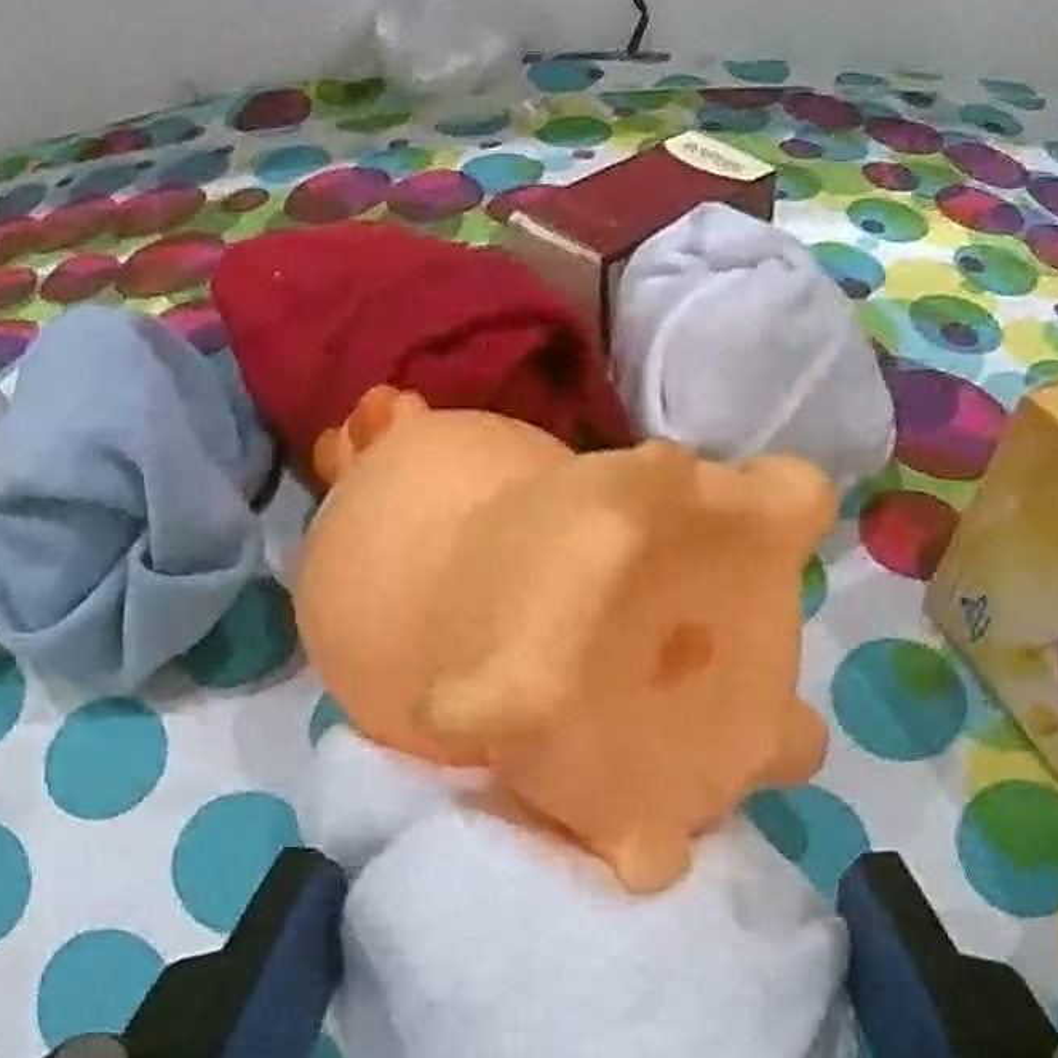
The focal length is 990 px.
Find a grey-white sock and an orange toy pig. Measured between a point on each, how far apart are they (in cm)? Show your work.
Grey-white sock: at (750, 347), depth ≈ 13.7 cm
Orange toy pig: at (590, 619), depth ≈ 8.8 cm
Gap in the image plane ≈ 4.5 cm
Depth gap = 13.7 − 8.8 = 4.9 cm
Straight-line distance = √(gap in the image plane² + depth gap²) = √(4.5² + 4.9²) = 6.7 cm
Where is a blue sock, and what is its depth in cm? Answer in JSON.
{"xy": [111, 523], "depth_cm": 12.3}
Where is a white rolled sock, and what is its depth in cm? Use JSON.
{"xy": [606, 1018], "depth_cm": 8.8}
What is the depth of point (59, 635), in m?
0.128
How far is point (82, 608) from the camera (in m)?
0.127
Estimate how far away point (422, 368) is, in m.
0.134
